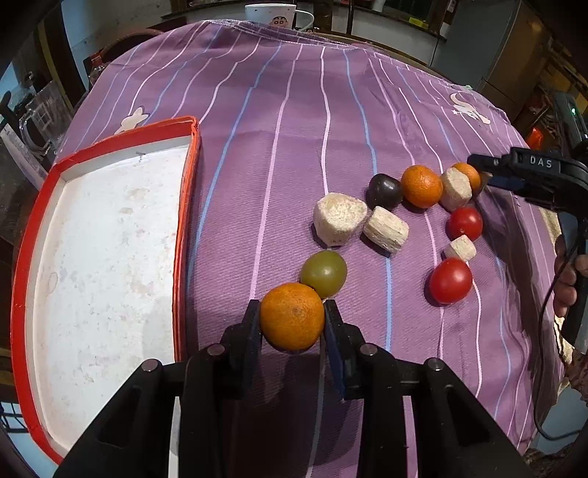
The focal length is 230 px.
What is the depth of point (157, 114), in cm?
20.5
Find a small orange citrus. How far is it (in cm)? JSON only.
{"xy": [470, 171], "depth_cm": 16.0}
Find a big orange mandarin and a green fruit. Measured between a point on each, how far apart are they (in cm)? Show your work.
Big orange mandarin: pixel (290, 312), depth ≈ 10.4 cm
Green fruit: pixel (323, 273), depth ≈ 12.2 cm
Difference in the image plane ≈ 2.4 cm
Depth difference = 12.2 − 10.4 = 1.8 cm
Distance = √(difference in the image plane² + depth difference²) = √(2.4² + 1.8²) = 3.0 cm
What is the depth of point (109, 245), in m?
0.135
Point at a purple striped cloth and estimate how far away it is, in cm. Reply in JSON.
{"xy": [301, 117], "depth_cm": 20.0}
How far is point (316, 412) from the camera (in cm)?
10.5
